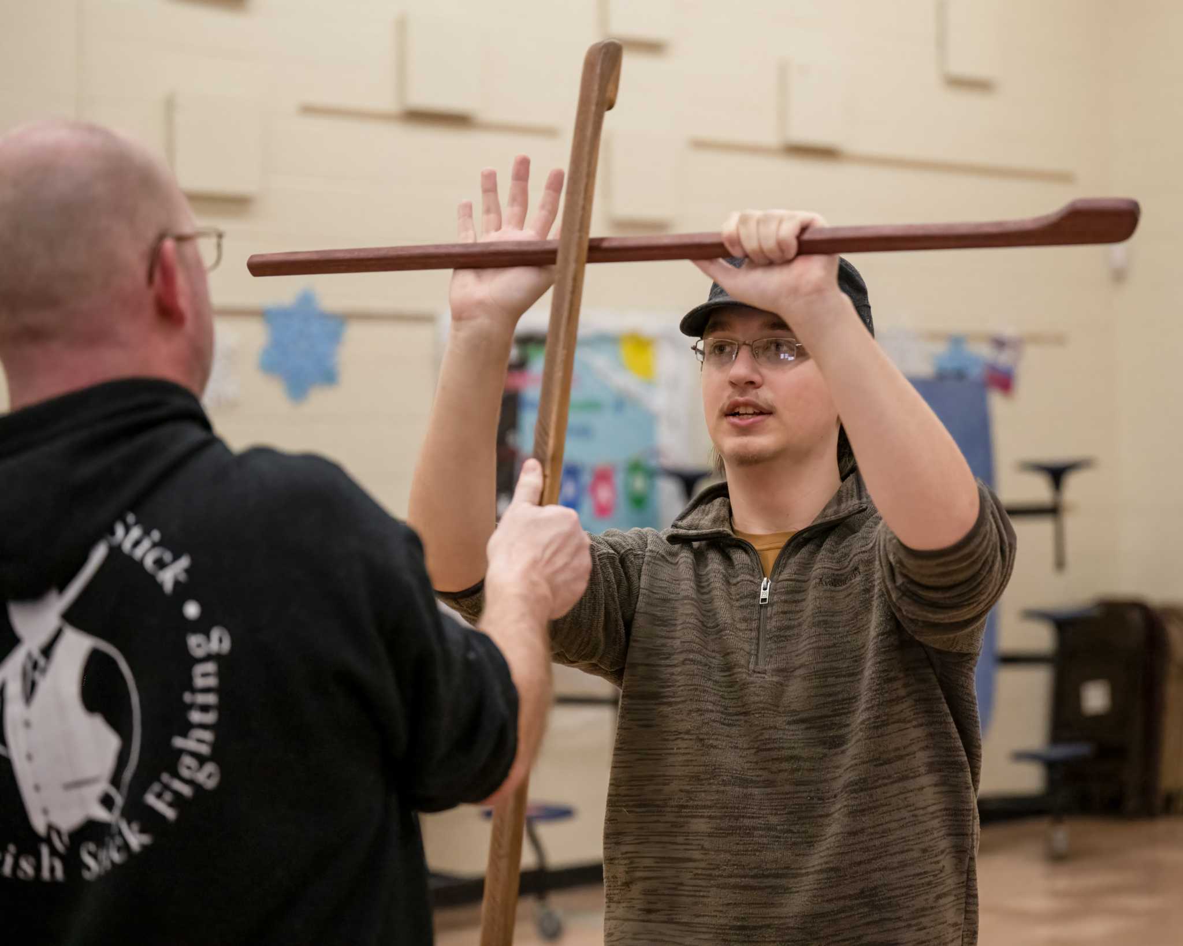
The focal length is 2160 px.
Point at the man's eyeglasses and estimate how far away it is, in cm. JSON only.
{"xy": [757, 346], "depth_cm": 246.6}
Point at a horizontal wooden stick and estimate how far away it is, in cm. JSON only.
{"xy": [707, 247], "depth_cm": 222.5}
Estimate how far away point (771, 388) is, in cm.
243.2
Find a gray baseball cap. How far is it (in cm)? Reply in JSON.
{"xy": [723, 300], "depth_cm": 246.2}
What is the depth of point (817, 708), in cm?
231.5
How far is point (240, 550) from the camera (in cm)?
190.7
